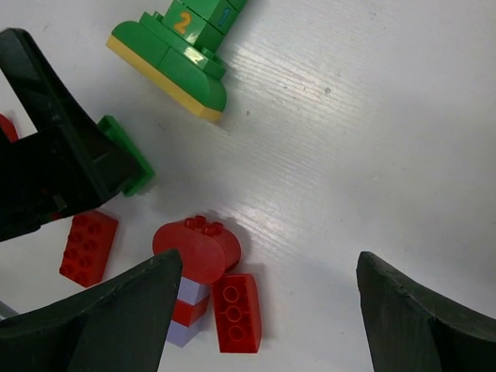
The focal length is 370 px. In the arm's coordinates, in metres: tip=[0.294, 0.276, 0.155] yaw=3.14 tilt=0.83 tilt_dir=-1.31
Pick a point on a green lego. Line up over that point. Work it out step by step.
Green lego: pixel (132, 187)
Where the gripper would land: (325, 223)
Error right in the image ≈ -0.143 m
Error up in the image ≈ 0.027 m
Image right, in the arm's axes = (cos(yaw), sin(yaw)) = (cos(3.14), sin(3.14)) = (-1.000, 0.002)
Image up, in the arm's axes = (-sin(yaw), cos(yaw)) = (-0.002, -1.000)
Move = error right × image right + error up × image up = -0.143 × (-1.000, 0.002) + 0.027 × (-0.002, -1.000) = (0.143, -0.027) m
Target = tip + move = (0.294, 0.276) + (0.143, -0.027) = (0.437, 0.249) m
Distance to move = √(0.143² + (-0.027)²) = 0.146 m
Lined up to begin with (within 0.02 m)? 0.146 ≥ 0.02, so no
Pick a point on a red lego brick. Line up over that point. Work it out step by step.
Red lego brick: pixel (94, 229)
Where the gripper would land: (325, 223)
Error right in the image ≈ -0.193 m
Error up in the image ≈ -0.008 m
Image right, in the arm's axes = (cos(yaw), sin(yaw)) = (cos(3.14), sin(3.14)) = (-1.000, 0.002)
Image up, in the arm's axes = (-sin(yaw), cos(yaw)) = (-0.002, -1.000)
Move = error right × image right + error up × image up = -0.193 × (-1.000, 0.002) + (-0.008) × (-0.002, -1.000) = (0.193, 0.008) m
Target = tip + move = (0.294, 0.276) + (0.193, 0.008) = (0.487, 0.284) m
Distance to move = √(0.193² + 0.008²) = 0.193 m
Lined up to begin with (within 0.02 m)? 0.193 ≥ 0.02, so no
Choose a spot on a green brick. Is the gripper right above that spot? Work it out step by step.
Green brick: pixel (182, 20)
Where the gripper would land: (325, 223)
Error right in the image ≈ -0.095 m
Error up in the image ≈ 0.145 m
Image right, in the arm's axes = (cos(yaw), sin(yaw)) = (cos(3.14), sin(3.14)) = (-1.000, 0.002)
Image up, in the arm's axes = (-sin(yaw), cos(yaw)) = (-0.002, -1.000)
Move = error right × image right + error up × image up = -0.095 × (-1.000, 0.002) + 0.145 × (-0.002, -1.000) = (0.095, -0.145) m
Target = tip + move = (0.294, 0.276) + (0.095, -0.145) = (0.389, 0.131) m
Distance to move = √(0.095² + (-0.145)²) = 0.173 m
Lined up (within 0.02 m)? 0.173 ≥ 0.02, so no
